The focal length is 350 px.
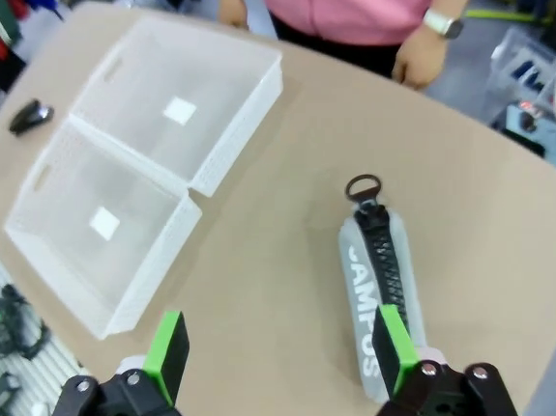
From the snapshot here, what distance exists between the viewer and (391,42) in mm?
588

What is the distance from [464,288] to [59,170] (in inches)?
24.66

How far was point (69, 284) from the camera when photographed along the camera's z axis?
17.23 inches

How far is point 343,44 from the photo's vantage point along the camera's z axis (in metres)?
0.63

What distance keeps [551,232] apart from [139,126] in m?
0.63

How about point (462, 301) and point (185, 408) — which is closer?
point (462, 301)

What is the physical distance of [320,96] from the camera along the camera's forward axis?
0.48 meters

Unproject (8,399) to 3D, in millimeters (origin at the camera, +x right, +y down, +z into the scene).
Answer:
(-666, 467, 583)

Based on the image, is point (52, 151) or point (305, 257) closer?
point (305, 257)

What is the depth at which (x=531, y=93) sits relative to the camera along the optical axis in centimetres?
119.6

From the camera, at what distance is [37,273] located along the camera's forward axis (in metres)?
0.50

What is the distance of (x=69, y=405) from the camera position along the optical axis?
7.4 centimetres

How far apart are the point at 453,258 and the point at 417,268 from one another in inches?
1.89

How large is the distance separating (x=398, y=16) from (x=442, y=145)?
249 millimetres

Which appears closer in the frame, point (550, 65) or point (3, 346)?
point (3, 346)

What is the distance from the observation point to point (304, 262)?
1.386 ft

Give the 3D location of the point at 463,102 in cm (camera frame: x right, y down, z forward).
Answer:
(83.8, -48.1, 138.9)
